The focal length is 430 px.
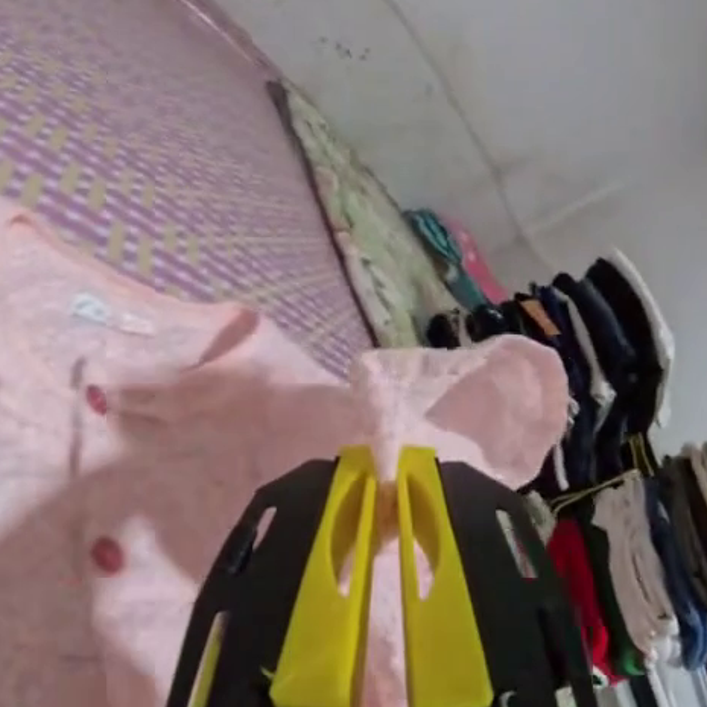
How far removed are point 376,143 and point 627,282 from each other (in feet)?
3.634

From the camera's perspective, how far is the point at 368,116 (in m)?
1.413

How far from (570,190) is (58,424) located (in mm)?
2066

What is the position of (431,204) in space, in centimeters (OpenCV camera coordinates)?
(30.4, -62.5, 172.9)

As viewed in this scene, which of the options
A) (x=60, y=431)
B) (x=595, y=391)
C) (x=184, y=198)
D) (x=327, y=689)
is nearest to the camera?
(x=327, y=689)

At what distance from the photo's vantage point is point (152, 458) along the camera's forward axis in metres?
0.210

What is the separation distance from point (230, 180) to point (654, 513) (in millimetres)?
726

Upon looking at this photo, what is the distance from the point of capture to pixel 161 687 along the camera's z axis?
5.09 inches

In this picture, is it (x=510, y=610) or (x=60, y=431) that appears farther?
(x=60, y=431)

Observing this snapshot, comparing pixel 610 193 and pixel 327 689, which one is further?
pixel 610 193

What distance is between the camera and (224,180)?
1.723 feet

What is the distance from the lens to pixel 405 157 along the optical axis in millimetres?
1555

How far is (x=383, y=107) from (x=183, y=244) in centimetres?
130.4

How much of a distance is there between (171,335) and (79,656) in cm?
19.1

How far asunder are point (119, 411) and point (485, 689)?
21.3cm

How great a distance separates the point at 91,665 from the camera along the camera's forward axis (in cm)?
11.7

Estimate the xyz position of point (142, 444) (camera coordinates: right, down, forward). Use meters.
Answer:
(-0.112, 0.043, 0.209)

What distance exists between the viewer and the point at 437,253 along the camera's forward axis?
5.053ft

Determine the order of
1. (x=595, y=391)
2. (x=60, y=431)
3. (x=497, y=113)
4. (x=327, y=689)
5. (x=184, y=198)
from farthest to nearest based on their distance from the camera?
(x=497, y=113), (x=595, y=391), (x=184, y=198), (x=60, y=431), (x=327, y=689)

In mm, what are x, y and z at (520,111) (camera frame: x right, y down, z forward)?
(593, -949, 1443)

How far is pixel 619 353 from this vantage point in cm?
60.4

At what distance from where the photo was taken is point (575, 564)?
0.485m

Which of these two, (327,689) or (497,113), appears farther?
(497,113)
